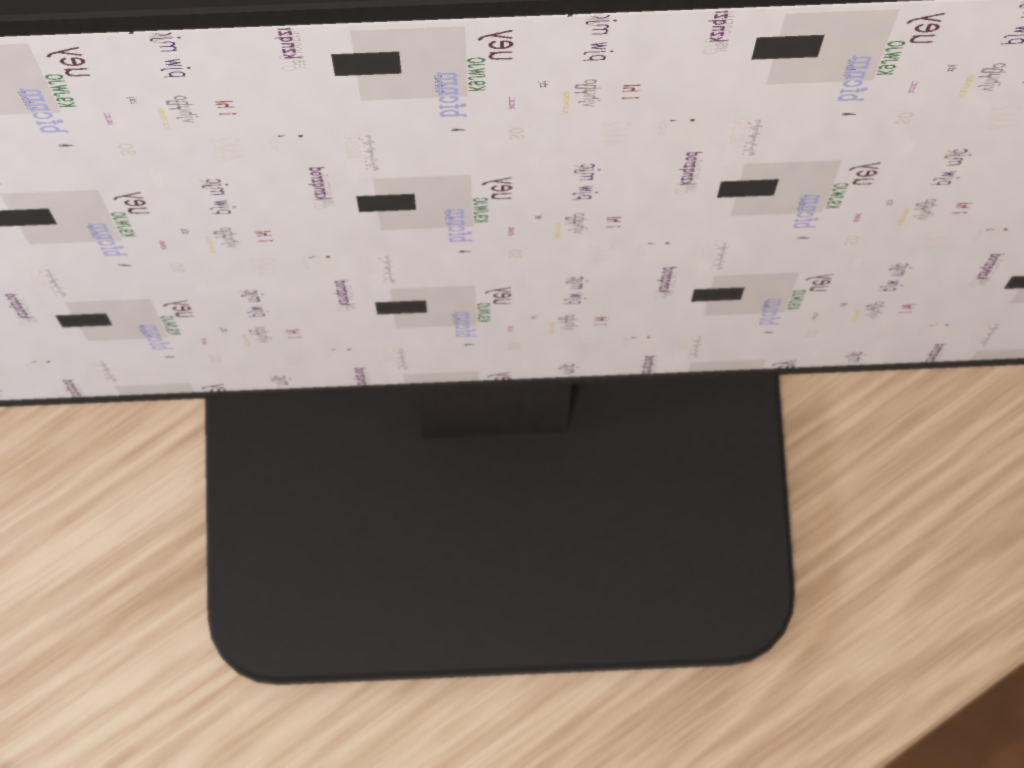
(1) How far into the scene is pixel (260, 545), counting from the camera (mm)?
Solution: 923 mm
(2) What's the distance from my viewpoint to the monitor seen at (498, 288) (mm)?
Solution: 718 mm
(3) Need the closer of pixel (764, 353) and pixel (908, 233) to the camera.
Solution: Pixel (908, 233)
